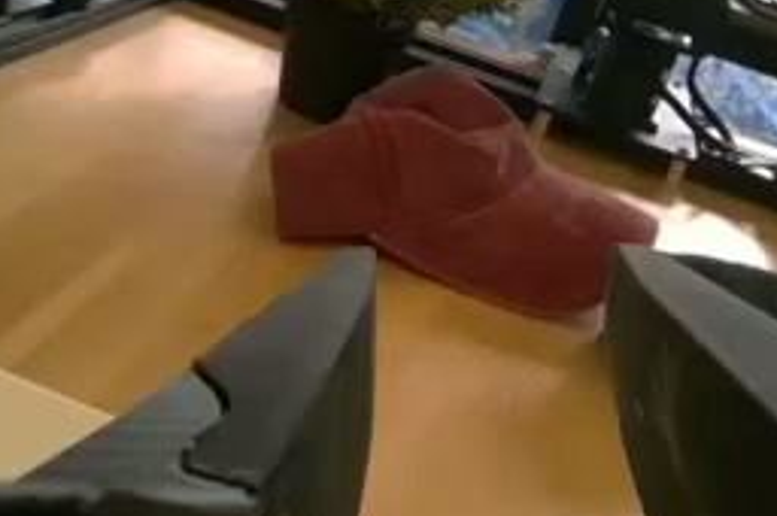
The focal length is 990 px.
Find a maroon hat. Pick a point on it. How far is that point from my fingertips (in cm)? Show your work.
Where the fingertips would meet: at (500, 295), depth ~ 11.0 cm
Maroon hat: at (423, 177), depth ~ 51.2 cm
Forward = object depth - fingertip depth = 51.2 - 11.0 = 40.2 cm
Right of the fingertips ~ -0.3 cm
Down from the fingertips ~ 0.9 cm
Straight-line distance = sqrt(forward**2 + right**2 + down**2) = sqrt(40.2**2 + (-0.3)**2 + 0.9**2) = 40.2 cm
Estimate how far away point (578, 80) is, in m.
0.844
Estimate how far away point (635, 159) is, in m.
0.783
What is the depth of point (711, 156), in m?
0.784
